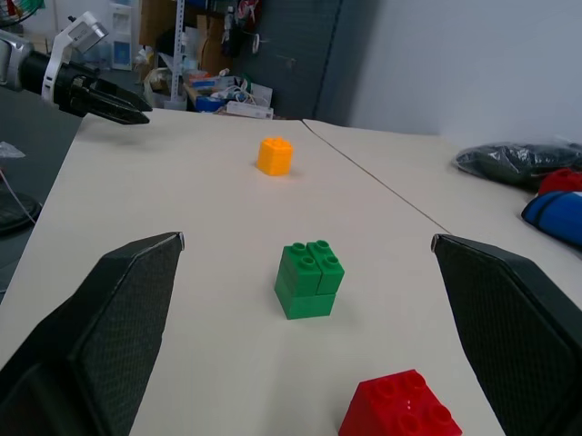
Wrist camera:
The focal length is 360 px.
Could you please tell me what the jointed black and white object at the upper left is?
A robot arm
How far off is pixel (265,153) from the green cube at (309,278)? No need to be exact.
~26 cm.
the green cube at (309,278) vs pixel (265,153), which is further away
Pixel (265,153).
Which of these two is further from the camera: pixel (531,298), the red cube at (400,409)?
The red cube at (400,409).
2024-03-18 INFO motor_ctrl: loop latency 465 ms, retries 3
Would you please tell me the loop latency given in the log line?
The loop latency is 465 ms.
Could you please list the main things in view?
Toy blocks, table, robot arm, gripper fingers
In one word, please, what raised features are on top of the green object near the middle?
Studs
